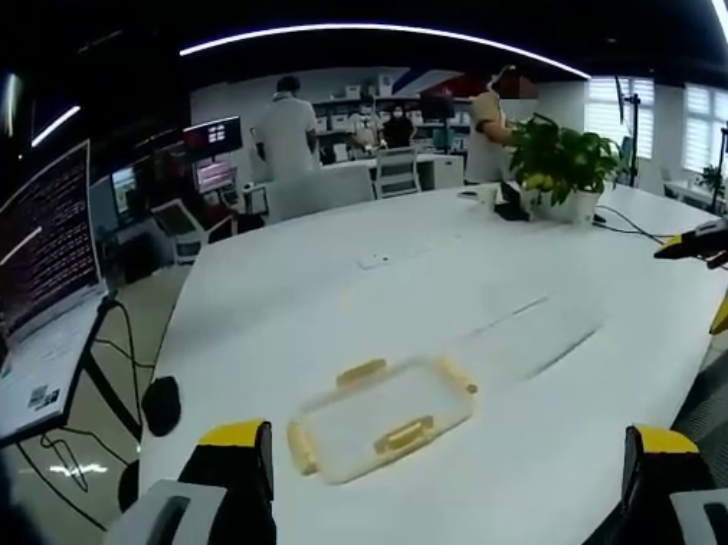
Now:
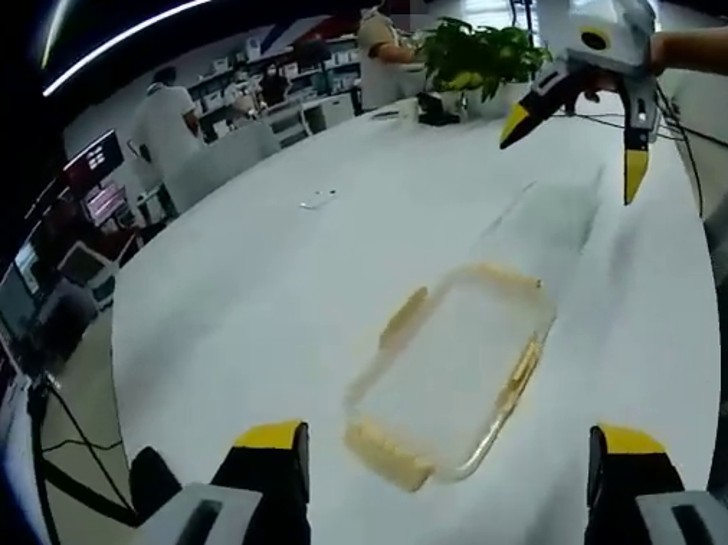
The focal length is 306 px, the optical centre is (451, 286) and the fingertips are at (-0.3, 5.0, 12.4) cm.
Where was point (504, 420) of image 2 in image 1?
[380, 466]
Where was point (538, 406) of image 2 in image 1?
[409, 470]
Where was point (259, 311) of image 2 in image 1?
[286, 329]
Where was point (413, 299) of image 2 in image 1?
[371, 363]
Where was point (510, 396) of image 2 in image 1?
[386, 450]
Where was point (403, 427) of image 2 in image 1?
[318, 439]
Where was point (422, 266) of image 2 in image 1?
[405, 343]
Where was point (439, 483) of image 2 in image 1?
[321, 480]
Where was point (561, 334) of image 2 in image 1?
[464, 431]
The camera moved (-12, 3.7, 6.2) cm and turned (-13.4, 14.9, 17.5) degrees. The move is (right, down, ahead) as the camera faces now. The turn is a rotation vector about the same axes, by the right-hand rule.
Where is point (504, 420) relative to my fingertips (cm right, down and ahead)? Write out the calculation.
Same point in image 1: (380, 466)
Lens distortion: large, but it has little effect on this depth
Corrected for the turn = (380, 466) rotated by (13.4, -14.9, -17.5) degrees = (350, 413)
Parallax in x = 350 - 504 = -154 px
Pixels from centre = 350 - 451 = -101 px
Depth = (focal length * move right - pixels from centre * move ahead) / parallax = (306 * (-12) - (-101) * 6.2) / (-154) = (-3672 - (-626.2)) / (-154) = -3045.8 / (-154) = 19.8 cm
Right of the camera ~ 3.7 cm
Down from the camera ~ 9.4 cm
Offset = (right, down, depth) - fingertips = (3.7, 9.4, 19.8) - (-0.3, 5.0, 12.4) = (4.0, 4.4, 7.4) cm
Between the fingers? no
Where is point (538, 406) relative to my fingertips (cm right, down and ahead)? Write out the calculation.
Same point in image 1: (409, 470)
Lens distortion: large, but it has little effect on this depth
Corrected for the turn = (409, 470) rotated by (13.4, -14.9, -17.5) degrees = (379, 405)
Parallax in x = 379 - 538 = -159 px
Pixels from centre = 379 - 451 = -72 px
Depth = (focal length * move right - pixels from centre * move ahead) / parallax = (306 * (-12) - (-72) * 6.2) / (-159) = (-3672 - (-446.4)) / (-159) = -3225.6 / (-159) = 20.3 cm
Right of the camera ~ 6.4 cm
Down from the camera ~ 8.7 cm
Offset = (right, down, depth) - fingertips = (6.4, 8.7, 20.3) - (-0.3, 5.0, 12.4) = (6.7, 3.7, 7.9) cm
Between the fingers? no
